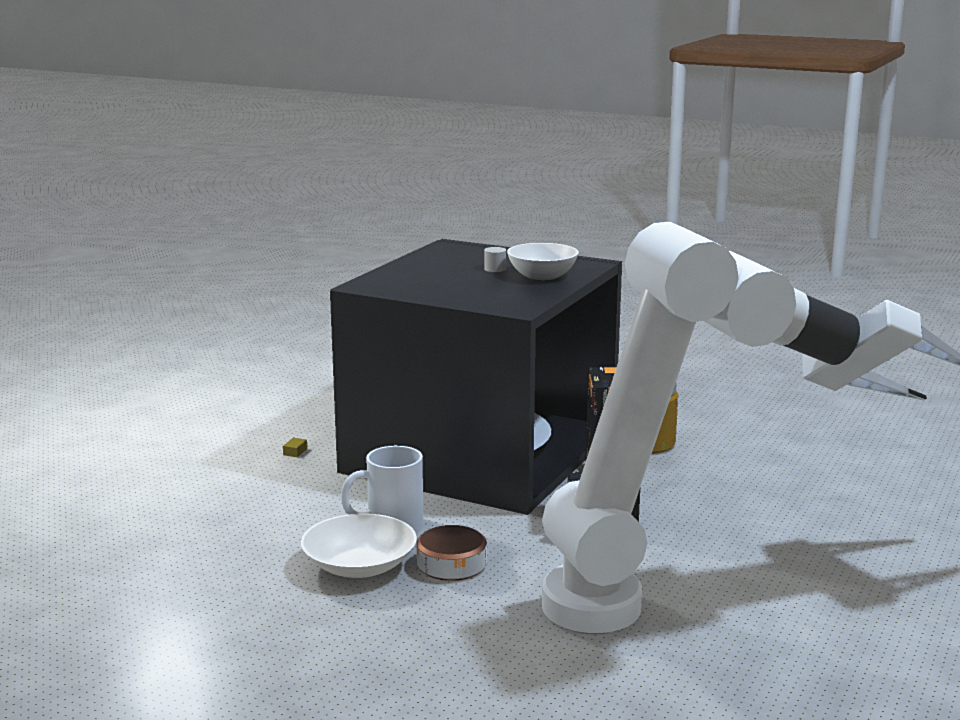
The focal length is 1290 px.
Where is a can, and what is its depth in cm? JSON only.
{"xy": [451, 552], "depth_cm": 152.8}
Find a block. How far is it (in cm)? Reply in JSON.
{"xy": [295, 447], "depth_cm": 187.1}
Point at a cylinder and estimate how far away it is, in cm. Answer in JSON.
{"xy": [495, 259], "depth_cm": 181.8}
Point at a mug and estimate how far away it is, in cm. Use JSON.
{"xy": [391, 485], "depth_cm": 161.3}
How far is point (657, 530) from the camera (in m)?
1.658
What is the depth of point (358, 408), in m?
1.774
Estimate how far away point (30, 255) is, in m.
2.951
